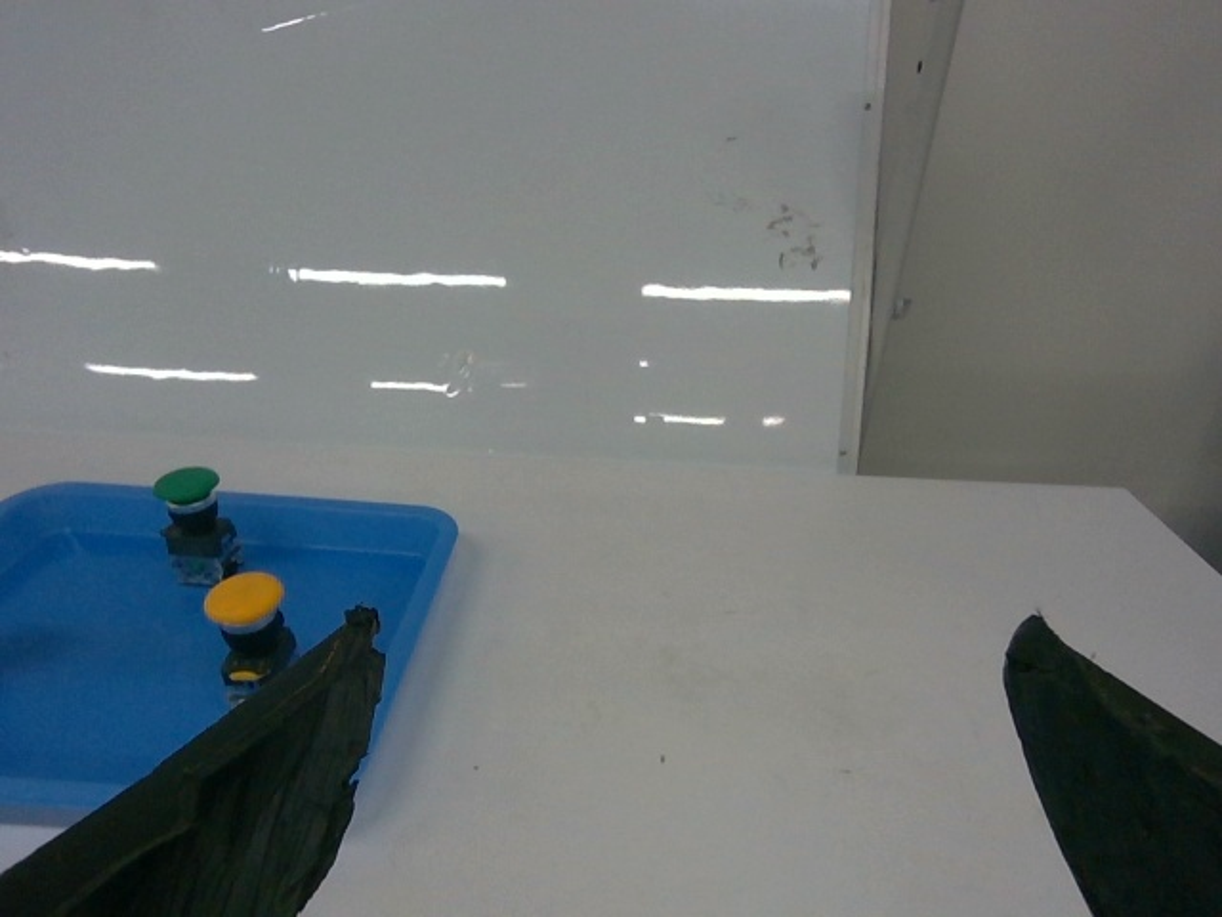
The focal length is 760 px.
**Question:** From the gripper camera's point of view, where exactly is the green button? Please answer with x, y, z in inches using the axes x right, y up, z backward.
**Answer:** (-10.8, -0.4, -19.0)

